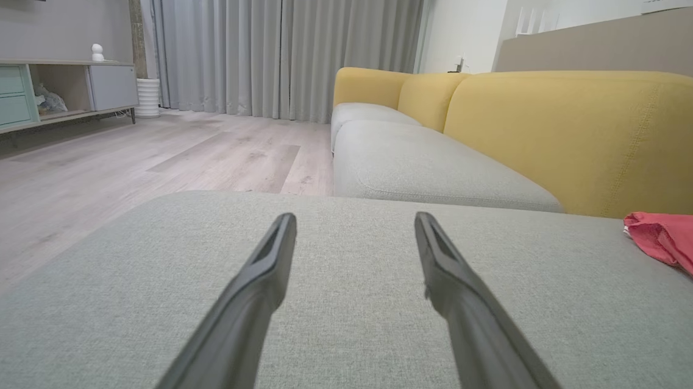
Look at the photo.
**Question:** What's the 3D distance the grey curtains seen at (x=281, y=42) to the spot at (x=244, y=187) (metres)?
**Answer:** 2.54 m

**Question:** Tell me how far into the scene the grey curtains seen at (x=281, y=42) sits, measured from the camera. Report lengths in metres.
**Answer:** 3.37 m

**Question:** Measure how far the spot at (x=271, y=72) and the spot at (x=431, y=45) are from each other. Report lengths in metres.
**Answer:** 1.80 m

